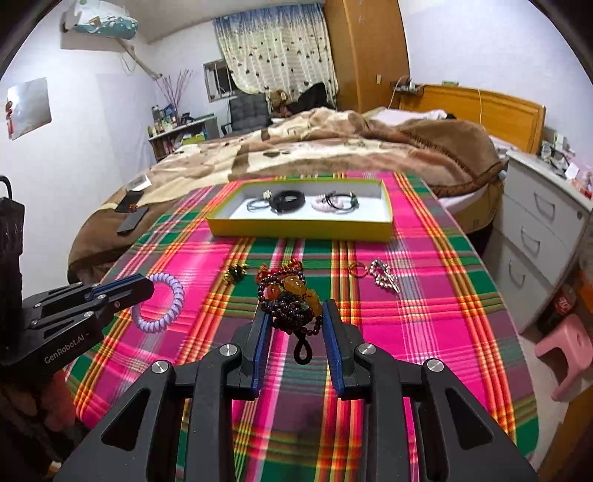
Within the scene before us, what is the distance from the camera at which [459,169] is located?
0.609 meters

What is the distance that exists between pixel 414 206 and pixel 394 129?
935mm

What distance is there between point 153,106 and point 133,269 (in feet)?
9.218

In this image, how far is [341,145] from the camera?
97.6 cm

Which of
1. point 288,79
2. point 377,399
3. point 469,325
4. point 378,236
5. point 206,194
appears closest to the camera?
point 377,399

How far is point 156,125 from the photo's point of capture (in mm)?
2026

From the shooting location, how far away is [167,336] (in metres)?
0.211

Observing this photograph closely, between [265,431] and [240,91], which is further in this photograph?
[240,91]

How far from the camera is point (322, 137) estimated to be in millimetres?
1098

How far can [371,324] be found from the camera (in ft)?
0.658

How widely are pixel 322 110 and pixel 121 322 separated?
162.2 cm

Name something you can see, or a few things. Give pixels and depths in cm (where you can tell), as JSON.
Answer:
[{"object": "lilac band", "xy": [161, 302]}, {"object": "dark bead bracelet", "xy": [291, 300]}, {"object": "gold ring", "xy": [357, 268]}, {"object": "tray", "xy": [300, 232], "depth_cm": 31.8}, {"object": "silver chain", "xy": [385, 276]}]

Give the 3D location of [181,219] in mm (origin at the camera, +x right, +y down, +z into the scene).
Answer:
(-240, -62, 438)

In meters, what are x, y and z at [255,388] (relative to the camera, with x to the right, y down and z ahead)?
(-0.013, 0.047, 0.066)

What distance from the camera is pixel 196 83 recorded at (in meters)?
2.052

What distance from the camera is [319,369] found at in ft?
0.564

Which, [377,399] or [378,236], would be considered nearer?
[377,399]

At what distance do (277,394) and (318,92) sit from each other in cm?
280.3
